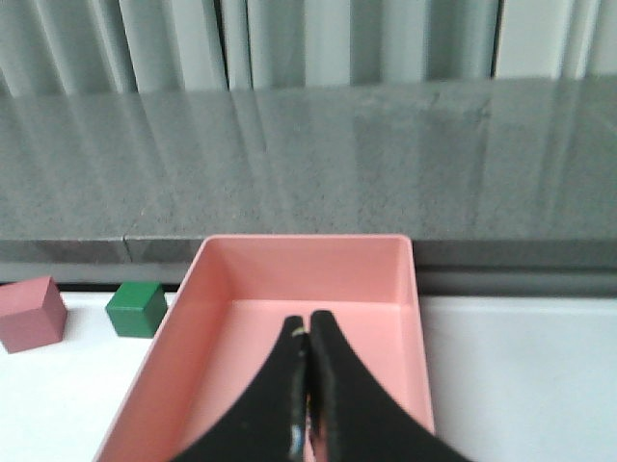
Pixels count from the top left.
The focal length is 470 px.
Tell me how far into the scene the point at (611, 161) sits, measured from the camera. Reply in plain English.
The point at (611, 161) is at a depth of 26.6 in.
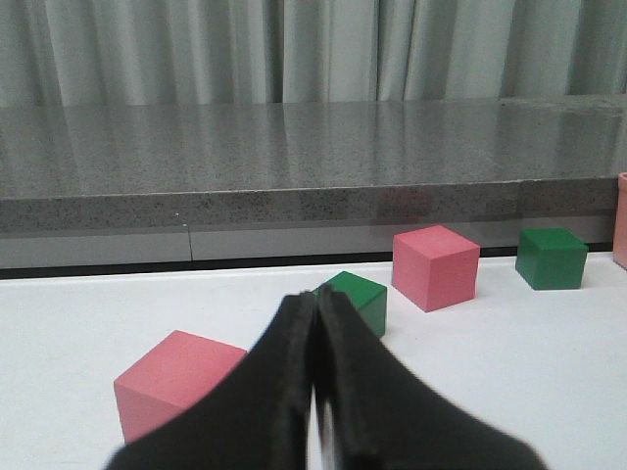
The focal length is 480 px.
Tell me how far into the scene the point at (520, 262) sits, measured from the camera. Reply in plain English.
The point at (520, 262) is at a depth of 21.1 in.
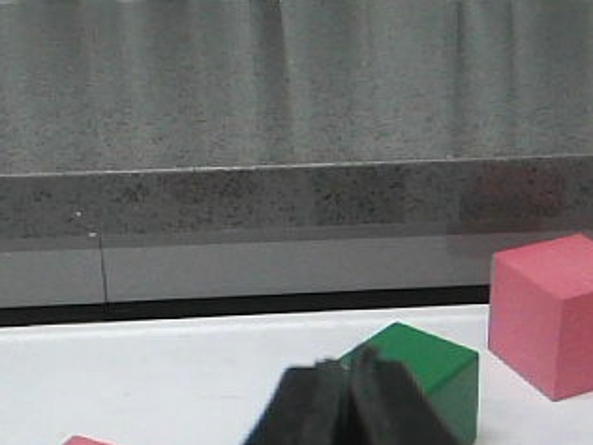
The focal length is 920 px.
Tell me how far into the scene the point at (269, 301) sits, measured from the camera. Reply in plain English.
The point at (269, 301) is at a depth of 22.7 in.
